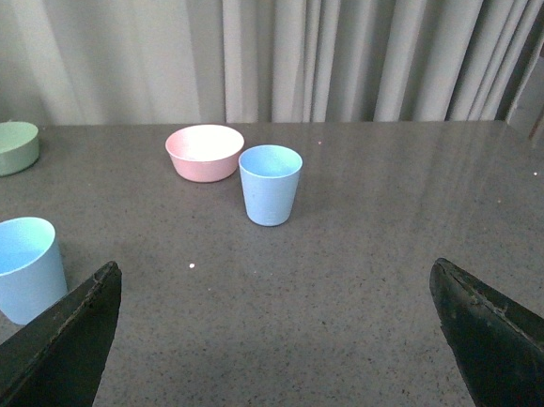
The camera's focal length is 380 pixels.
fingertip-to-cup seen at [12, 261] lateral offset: left: 23.8 centimeters
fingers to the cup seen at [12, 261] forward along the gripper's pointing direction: 20.5 centimeters
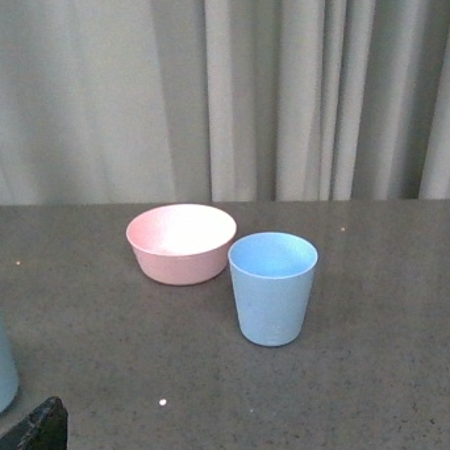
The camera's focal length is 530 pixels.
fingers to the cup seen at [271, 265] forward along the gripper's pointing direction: 36.7 centimeters
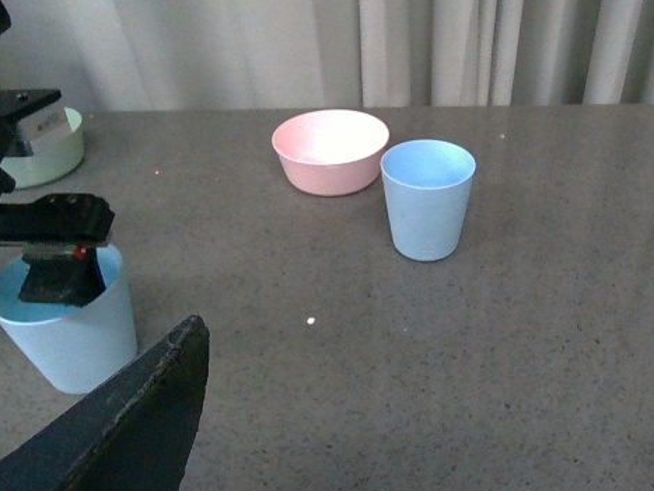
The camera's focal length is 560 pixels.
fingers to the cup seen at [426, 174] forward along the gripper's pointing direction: 36.8 centimeters
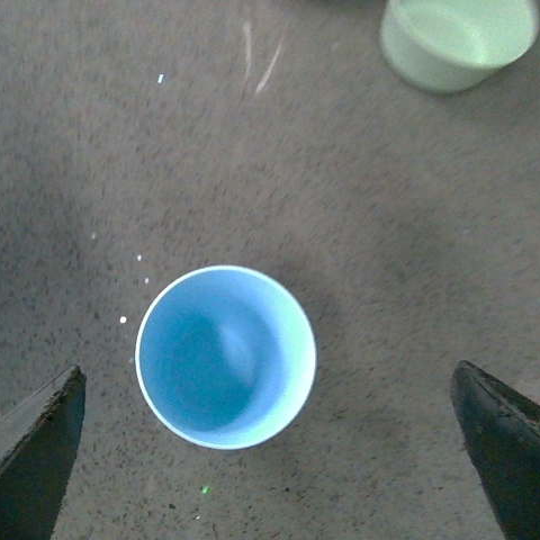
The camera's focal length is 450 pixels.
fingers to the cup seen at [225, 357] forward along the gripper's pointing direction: 14.2 centimeters
